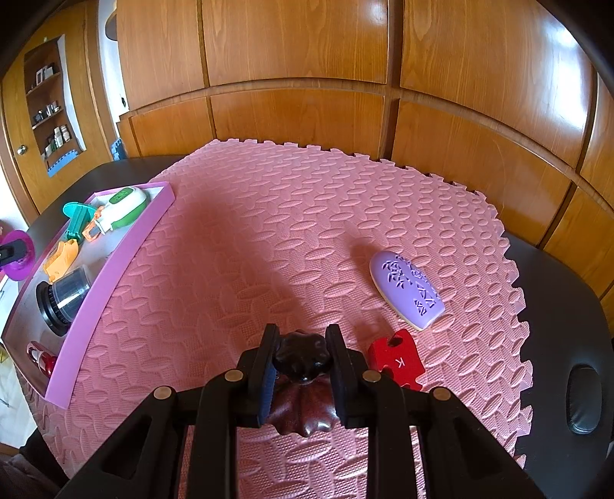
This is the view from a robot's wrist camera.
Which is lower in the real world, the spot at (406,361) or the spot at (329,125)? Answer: The spot at (406,361).
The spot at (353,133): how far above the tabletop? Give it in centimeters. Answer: 3.8 cm.
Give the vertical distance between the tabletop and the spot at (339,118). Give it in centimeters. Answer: 6.1 cm.
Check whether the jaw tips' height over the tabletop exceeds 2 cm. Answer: Yes.
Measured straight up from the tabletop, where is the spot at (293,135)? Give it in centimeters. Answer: 1.5 cm.
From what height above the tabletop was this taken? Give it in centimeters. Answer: 16.1 cm.
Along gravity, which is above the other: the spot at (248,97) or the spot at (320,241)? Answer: The spot at (248,97).
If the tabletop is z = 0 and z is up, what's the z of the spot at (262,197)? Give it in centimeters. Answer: 0.0 cm.
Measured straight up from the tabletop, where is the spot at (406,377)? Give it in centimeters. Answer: 1.6 cm.
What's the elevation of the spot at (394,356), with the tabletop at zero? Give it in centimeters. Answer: 1.6 cm.
